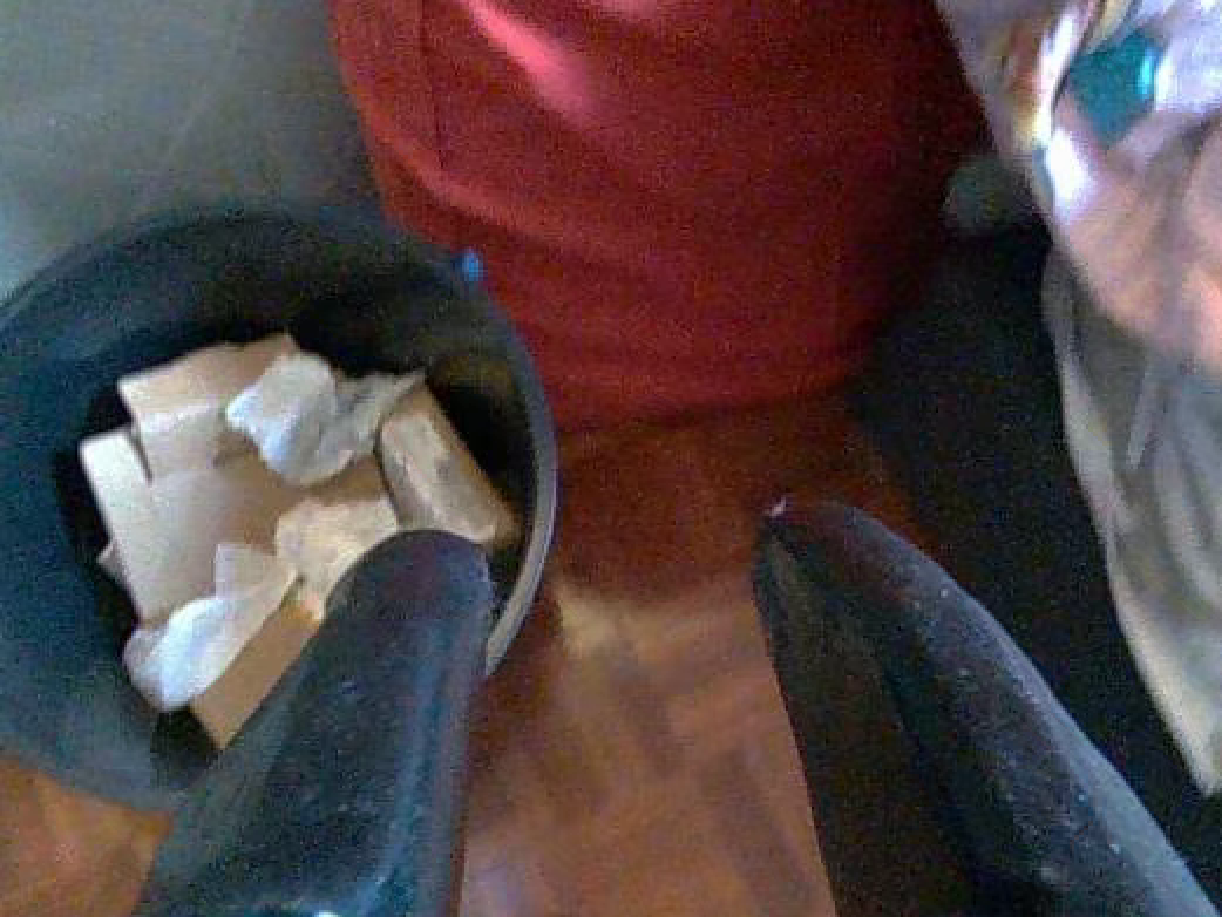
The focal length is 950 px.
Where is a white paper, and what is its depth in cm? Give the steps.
Location: (174, 660)
Edge pixels: (142, 690), (271, 557)
Span in pixels = √((271 − 142)² + (690 − 557)²) = 185 px
Real span ≈ 10.2 cm
Distance = focal length × real span ÷ span in pixels = 950 × 10.2 ÷ 185 = 52.4 cm
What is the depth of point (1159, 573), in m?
0.492
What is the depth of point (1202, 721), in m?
0.513
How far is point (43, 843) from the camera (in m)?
0.644
